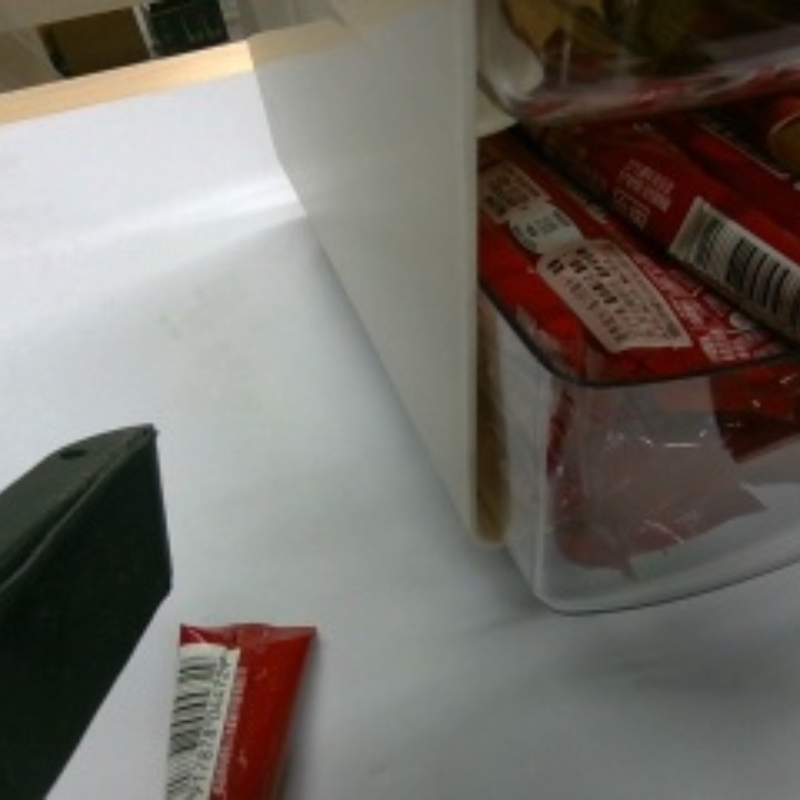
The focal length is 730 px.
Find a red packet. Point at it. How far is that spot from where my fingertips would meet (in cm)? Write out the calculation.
Where the fingertips would meet: at (491, 448), depth ≈ 11.4 cm
Red packet: at (241, 658), depth ≈ 13.6 cm
Forward = object depth - fingertip depth = 13.6 - 11.4 = 2.2 cm
Right of the fingertips ≈ -4.5 cm
Down from the fingertips ≈ 4.1 cm
Distance = sqrt(forward^2 + right^2 + down^2) = sqrt(2.2^2 + (-4.5)^2 + 4.1^2) = 6.5 cm
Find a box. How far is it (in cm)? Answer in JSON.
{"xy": [385, 111], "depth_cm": 8.9}
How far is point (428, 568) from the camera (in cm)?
15.7
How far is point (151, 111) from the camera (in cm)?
31.0
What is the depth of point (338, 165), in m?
0.140
